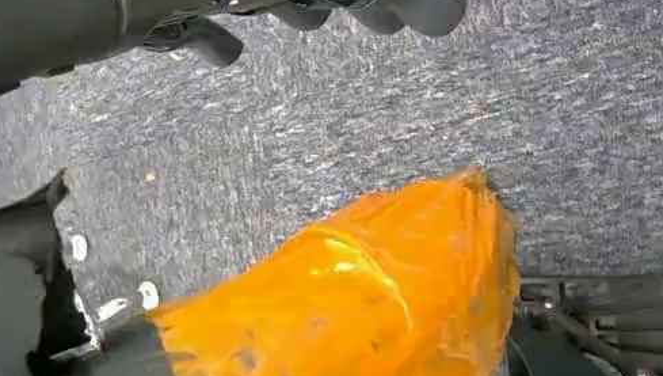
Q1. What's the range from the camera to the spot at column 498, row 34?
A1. about 22.8 inches

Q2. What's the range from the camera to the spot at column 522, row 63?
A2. about 22.3 inches

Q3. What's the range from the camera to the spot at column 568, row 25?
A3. about 21.2 inches

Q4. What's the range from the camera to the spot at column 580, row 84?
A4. about 21.2 inches

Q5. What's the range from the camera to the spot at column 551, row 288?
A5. about 21.9 inches

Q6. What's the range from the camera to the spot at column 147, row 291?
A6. about 36.2 inches

